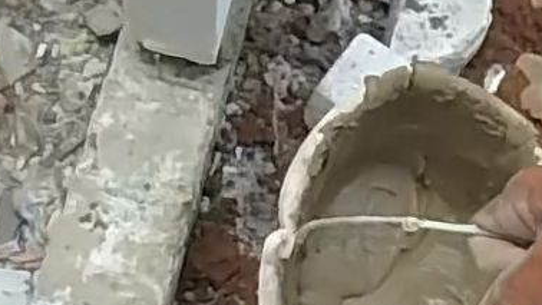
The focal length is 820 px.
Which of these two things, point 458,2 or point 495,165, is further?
point 458,2

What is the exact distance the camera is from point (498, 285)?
41.4 centimetres

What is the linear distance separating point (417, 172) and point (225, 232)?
294 millimetres

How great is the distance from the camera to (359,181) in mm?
832

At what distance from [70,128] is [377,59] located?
50.6 centimetres

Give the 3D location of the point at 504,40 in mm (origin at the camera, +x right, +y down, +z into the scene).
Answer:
(332, -159, 1181)

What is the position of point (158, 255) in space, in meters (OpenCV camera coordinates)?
(-0.116, 0.107, 0.839)

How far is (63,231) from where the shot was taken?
32.70 inches

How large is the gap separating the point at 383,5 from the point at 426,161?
1.591 ft

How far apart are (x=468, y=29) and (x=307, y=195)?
0.492 m

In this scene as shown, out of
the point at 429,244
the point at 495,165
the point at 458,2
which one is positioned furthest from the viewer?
the point at 458,2

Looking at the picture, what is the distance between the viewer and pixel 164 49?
89.7 cm

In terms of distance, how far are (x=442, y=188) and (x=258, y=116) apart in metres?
0.328

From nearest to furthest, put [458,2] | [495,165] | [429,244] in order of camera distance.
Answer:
[495,165], [429,244], [458,2]

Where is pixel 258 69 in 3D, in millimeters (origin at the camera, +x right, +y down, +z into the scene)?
(-17, -112, 1111)

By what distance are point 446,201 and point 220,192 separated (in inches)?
12.45

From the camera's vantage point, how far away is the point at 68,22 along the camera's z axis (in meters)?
1.342

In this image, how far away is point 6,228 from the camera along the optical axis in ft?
3.744

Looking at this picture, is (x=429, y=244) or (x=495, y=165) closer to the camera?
(x=495, y=165)

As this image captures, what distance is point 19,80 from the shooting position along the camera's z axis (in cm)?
127.5

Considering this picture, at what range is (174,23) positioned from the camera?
840mm

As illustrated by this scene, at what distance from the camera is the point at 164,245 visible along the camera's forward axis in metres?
0.845
